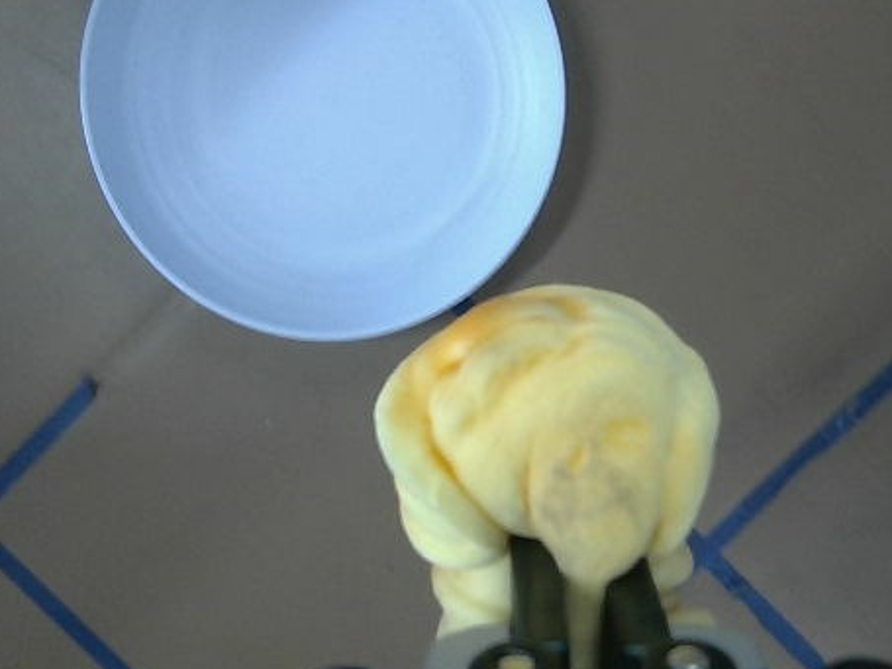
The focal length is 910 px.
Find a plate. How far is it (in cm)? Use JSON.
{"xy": [322, 73], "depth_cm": 39.5}
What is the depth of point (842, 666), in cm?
11.1
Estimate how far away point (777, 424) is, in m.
0.410
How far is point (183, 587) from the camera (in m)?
0.425
